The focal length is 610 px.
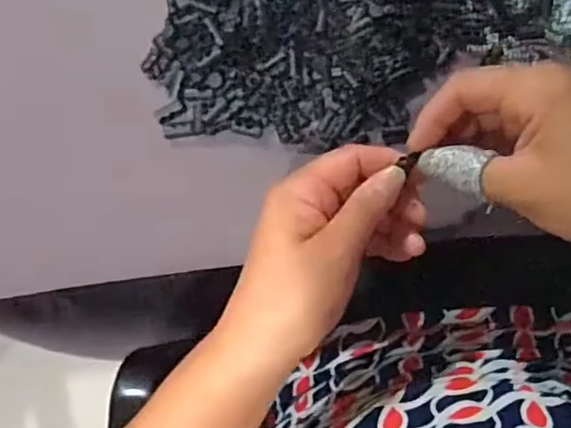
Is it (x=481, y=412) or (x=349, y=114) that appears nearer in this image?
(x=481, y=412)

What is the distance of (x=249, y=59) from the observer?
394 millimetres

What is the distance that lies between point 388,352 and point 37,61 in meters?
0.351

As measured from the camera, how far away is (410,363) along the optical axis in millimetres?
394

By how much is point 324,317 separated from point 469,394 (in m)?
0.100

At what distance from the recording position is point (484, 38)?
1.225 ft

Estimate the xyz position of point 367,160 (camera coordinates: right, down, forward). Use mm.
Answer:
(46, -29, 321)

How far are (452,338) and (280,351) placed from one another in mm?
164

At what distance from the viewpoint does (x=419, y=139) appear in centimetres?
30.3

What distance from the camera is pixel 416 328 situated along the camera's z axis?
42.9 cm

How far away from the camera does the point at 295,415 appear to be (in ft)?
1.358

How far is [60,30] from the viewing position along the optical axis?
0.544 meters

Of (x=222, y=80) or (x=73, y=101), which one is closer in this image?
(x=222, y=80)

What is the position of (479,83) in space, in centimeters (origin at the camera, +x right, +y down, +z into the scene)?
(9.1, -6.1, 27.1)

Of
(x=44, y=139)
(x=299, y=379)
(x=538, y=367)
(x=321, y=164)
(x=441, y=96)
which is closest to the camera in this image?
(x=441, y=96)

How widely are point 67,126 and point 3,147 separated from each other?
5.5 cm

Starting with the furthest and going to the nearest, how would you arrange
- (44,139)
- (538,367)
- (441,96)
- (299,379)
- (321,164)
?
1. (44,139)
2. (299,379)
3. (538,367)
4. (321,164)
5. (441,96)

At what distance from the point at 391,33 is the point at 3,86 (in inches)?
11.60

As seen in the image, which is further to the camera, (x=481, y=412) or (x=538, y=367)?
(x=538, y=367)

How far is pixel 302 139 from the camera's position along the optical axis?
1.283 ft

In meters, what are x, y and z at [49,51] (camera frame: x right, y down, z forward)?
(-0.175, -0.128, 0.538)

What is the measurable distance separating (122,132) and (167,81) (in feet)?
0.535

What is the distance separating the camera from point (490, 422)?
303 millimetres
